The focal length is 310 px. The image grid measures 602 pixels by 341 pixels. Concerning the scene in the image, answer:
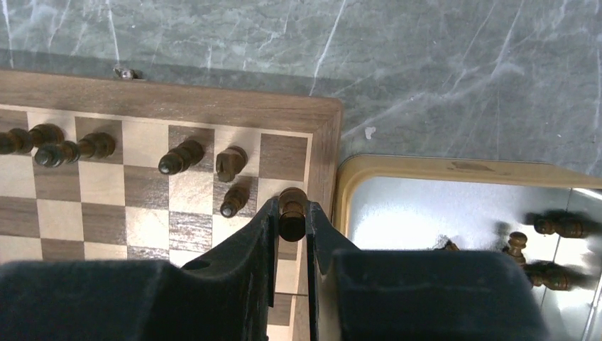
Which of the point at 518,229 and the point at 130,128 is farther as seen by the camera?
the point at 518,229

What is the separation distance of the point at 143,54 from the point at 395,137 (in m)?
0.190

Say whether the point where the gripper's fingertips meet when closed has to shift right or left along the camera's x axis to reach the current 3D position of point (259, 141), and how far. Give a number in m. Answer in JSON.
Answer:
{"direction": "left", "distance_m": 0.025}

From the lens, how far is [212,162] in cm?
20.7

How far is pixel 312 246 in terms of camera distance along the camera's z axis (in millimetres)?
92

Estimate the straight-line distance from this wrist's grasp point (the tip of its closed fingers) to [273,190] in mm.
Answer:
65

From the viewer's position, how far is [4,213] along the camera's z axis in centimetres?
21.4

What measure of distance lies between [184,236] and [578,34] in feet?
1.024

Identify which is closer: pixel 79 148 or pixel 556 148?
pixel 79 148

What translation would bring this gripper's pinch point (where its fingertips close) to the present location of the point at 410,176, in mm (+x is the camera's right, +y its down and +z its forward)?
(67, -14, 30)

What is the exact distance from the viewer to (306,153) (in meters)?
0.206

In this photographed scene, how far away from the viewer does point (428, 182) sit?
0.771 feet

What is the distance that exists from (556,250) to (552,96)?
124mm

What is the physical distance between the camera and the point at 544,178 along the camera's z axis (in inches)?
7.28

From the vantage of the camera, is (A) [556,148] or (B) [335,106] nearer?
(B) [335,106]

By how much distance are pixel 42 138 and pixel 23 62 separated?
7.2cm

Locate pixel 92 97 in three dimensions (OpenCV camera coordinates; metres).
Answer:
(-0.138, -0.046, 0.197)

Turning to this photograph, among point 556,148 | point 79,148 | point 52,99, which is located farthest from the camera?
point 556,148

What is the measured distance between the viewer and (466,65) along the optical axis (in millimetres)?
218

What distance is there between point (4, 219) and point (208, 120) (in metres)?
0.164

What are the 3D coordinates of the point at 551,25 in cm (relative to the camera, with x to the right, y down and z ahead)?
(17.1, -10.0, 21.2)

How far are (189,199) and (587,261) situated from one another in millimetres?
296

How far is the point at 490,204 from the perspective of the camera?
0.788 feet

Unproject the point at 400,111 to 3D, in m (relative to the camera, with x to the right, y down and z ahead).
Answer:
(0.068, -0.042, 0.225)

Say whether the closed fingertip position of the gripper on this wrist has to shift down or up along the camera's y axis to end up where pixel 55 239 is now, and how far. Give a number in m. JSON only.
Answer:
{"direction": "down", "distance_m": 0.032}

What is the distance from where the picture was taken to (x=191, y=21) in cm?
21.0

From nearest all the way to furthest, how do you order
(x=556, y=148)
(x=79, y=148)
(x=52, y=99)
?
(x=79, y=148) < (x=52, y=99) < (x=556, y=148)
